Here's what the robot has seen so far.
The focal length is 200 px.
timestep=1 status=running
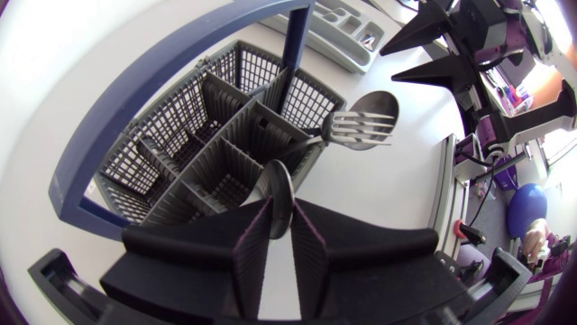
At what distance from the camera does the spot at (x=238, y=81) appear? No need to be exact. About 10 inches.
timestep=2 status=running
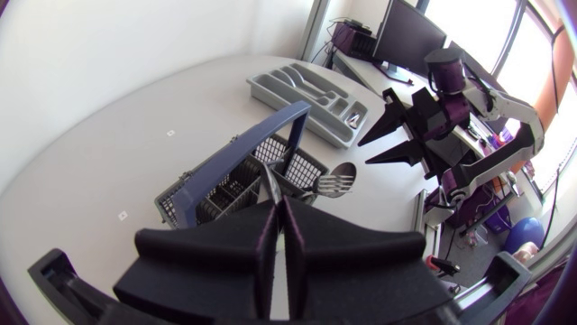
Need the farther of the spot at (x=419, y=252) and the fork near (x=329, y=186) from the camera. Farther: the fork near (x=329, y=186)
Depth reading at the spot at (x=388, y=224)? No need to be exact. 16 inches, roughly.
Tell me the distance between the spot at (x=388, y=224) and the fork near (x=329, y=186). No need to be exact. Looks like 11 inches.
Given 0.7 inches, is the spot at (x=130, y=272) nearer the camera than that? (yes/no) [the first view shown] no
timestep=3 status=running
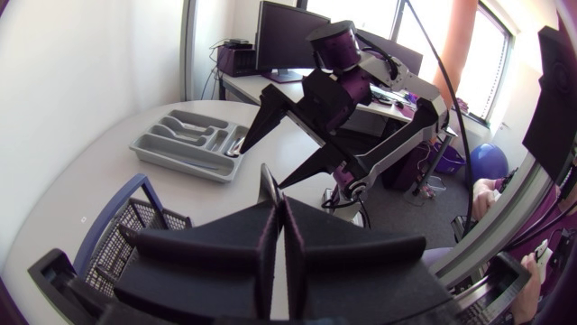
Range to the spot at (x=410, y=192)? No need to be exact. About 66 inches from the camera.
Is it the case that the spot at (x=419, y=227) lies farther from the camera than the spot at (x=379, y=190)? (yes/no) no
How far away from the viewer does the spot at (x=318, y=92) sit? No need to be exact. Approximately 8 inches.
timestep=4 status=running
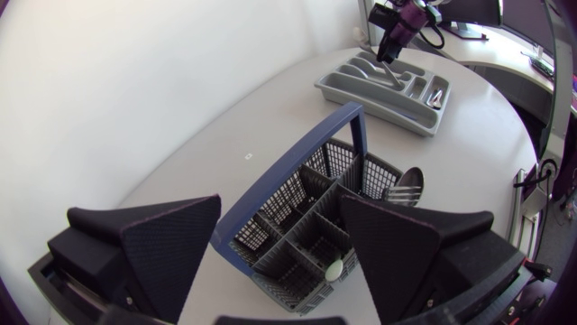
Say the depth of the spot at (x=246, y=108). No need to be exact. The depth is 27 inches.
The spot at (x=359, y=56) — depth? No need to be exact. It's 26 inches away.
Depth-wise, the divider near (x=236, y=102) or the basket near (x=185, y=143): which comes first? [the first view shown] The divider, it seems.
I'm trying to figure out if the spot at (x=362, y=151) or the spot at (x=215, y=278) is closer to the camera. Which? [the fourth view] The spot at (x=362, y=151) is nearer the lens.
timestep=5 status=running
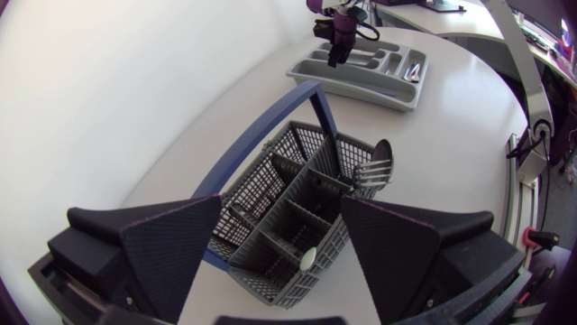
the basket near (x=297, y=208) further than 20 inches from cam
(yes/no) no
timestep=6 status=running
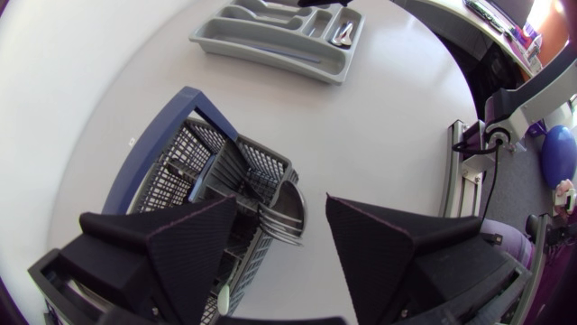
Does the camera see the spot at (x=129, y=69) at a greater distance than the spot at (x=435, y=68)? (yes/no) yes
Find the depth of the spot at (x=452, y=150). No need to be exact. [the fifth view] Approximately 12 inches.
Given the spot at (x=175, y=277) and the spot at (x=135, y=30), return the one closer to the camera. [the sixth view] Looks like the spot at (x=175, y=277).
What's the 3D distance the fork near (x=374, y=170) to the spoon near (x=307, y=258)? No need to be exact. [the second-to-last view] approx 4 inches
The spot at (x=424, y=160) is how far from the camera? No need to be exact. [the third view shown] Somewhere near 58 inches.
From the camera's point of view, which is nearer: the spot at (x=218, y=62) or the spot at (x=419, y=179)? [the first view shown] I'd say the spot at (x=218, y=62).
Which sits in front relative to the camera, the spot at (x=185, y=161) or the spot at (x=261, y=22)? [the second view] That would be the spot at (x=185, y=161).
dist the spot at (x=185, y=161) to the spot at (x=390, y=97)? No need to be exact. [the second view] Estimated: 16 inches.
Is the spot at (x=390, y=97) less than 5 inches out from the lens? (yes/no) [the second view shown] no
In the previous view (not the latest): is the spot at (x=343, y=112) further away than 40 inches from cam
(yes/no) no
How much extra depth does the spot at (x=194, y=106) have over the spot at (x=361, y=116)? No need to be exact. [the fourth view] It's 17 inches farther away.
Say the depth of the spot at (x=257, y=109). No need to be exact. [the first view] The depth is 8 inches.
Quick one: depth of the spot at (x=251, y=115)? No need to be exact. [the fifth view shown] The spot at (x=251, y=115) sits about 23 inches away.
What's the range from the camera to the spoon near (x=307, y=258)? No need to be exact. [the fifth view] About 7 inches.
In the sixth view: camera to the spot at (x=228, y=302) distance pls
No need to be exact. Around 5 inches.
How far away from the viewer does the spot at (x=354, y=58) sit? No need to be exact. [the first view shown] The depth is 17 inches.
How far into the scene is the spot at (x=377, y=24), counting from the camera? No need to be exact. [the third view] Looks like 73 inches.
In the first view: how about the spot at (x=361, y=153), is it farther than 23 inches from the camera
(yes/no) no
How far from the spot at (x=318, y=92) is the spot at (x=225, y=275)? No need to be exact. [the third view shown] About 8 inches apart.
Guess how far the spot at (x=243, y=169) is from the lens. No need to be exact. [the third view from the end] The depth is 19 inches.
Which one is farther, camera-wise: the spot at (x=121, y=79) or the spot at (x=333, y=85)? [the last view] Farther: the spot at (x=121, y=79)
